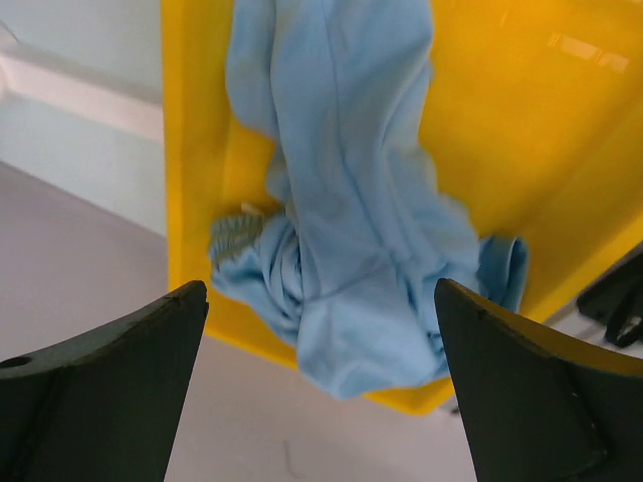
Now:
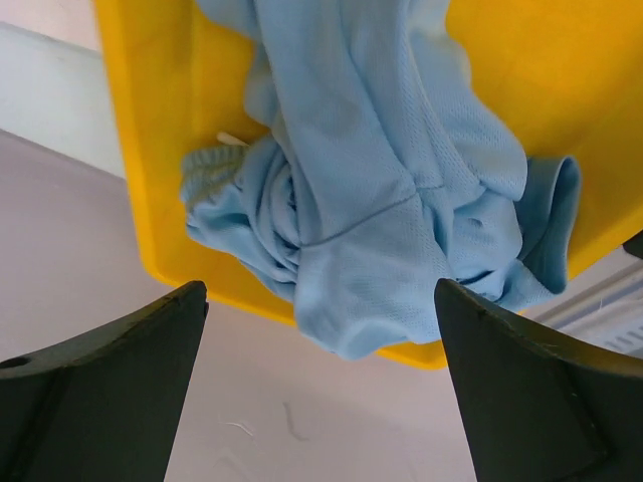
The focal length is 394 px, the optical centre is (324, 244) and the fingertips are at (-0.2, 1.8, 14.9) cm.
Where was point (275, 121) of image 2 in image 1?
[288, 201]
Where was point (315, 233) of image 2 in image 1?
[315, 291]
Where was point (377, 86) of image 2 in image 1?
[363, 187]
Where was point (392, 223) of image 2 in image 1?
[373, 286]
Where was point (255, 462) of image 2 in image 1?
out of view
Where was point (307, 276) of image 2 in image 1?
[308, 325]
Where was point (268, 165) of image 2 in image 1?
[281, 235]
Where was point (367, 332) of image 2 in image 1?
[356, 375]
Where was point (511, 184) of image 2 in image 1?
[467, 260]
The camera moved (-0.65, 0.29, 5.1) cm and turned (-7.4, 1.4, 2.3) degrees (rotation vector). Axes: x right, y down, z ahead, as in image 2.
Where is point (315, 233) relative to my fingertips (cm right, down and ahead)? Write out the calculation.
Same point in image 1: (315, 291)
Lens distortion: small
With the camera's turn undone = (315, 291) rotated by (7.4, -1.4, -2.3) degrees = (306, 240)
Disparity in x = 306 − 315 = -9 px, too small to triangulate
Depth ≈ 18.3 cm
Right of the camera = (x − centre x) × depth / focal length = (315 − 324) × 18.3 / 394 = -0.4 cm
Down from the camera = (y − centre y) × depth / focal length = (233 − 244) × 18.3 / 394 = -0.5 cm
From the fingertips = (right, down, depth) − fingertips = (-0.4, -0.5, 18.3) − (-0.2, 1.8, 14.9) = (-0.2, -2.3, 3.4) cm
Between the fingers? no
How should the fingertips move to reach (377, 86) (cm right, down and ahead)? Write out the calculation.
Same point in image 1: (363, 187)
Lens distortion: small
With the camera's turn undone = (363, 187) rotated by (7.4, -1.4, -2.3) degrees = (351, 133)
Disparity in y = 133 − 86 = 47 px
Pixels from centre = 133 − 244 = -111 px
Depth = (focal length × move down − pixels from centre × move ahead) / disparity = (394 × 0.29 − (-111) × 5.1) / 47 = (114.26 − (-566.1)) / 47 = 680.36 / 47 = 14.5 cm
Right of the camera = (x − centre x) × depth / focal length = (377 − 324) × 14.5 / 394 = 2.0 cm
Down from the camera = (y − centre y) × depth / focal length = (86 − 244) × 14.5 / 394 = -5.8 cm
From the fingertips = (right, down, depth) − fingertips = (2.0, -5.8, 14.5) − (-0.2, 1.8, 14.9) = (2.2, -7.6, -0.4) cm
Between the fingers? no
